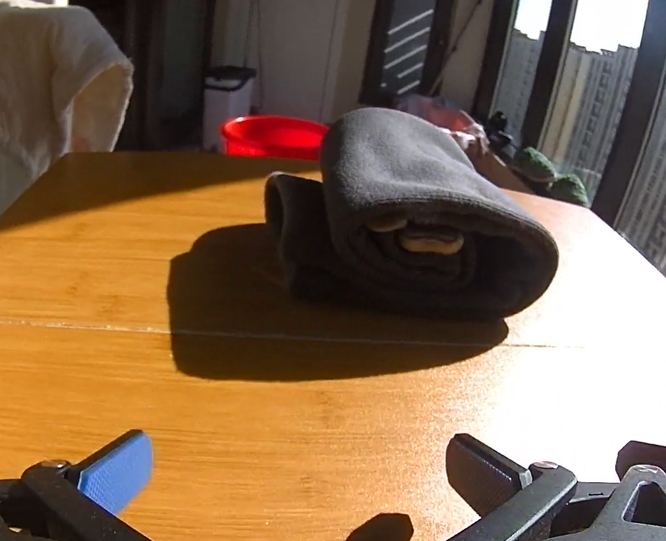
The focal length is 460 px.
**Question:** If I'm looking through this camera, how far away is the spot at pixel <199, 532>?
**Answer:** 12.7 centimetres

**Question:** If I'm looking through this camera, how far away is the spot at pixel <585, 69>?
**Answer:** 155.1 centimetres

**Question:** If I'm looking through this camera, how far away is the spot at pixel <315, 66>?
**Answer:** 238.4 centimetres

**Question:** If I'm looking through this camera, how far away is the spot at pixel <179, 50>?
**Answer:** 197.9 centimetres

